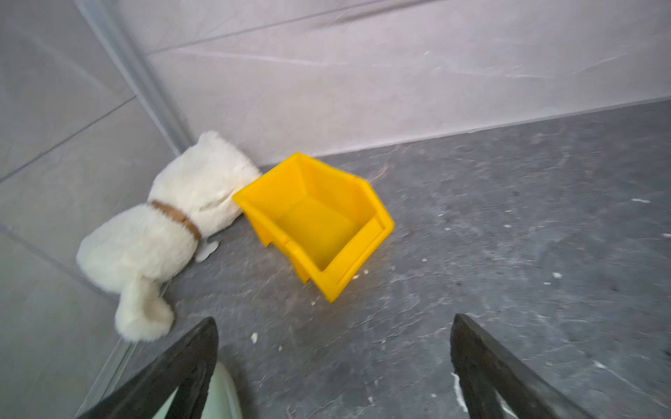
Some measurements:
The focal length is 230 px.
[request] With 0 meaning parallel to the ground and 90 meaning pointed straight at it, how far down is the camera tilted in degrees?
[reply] 43
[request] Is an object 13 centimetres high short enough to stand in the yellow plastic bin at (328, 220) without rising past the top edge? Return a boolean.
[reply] false
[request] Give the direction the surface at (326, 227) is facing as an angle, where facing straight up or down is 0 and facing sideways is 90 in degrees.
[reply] 1
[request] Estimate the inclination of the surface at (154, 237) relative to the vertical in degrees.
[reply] 42
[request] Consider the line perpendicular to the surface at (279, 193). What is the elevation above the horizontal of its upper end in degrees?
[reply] 4
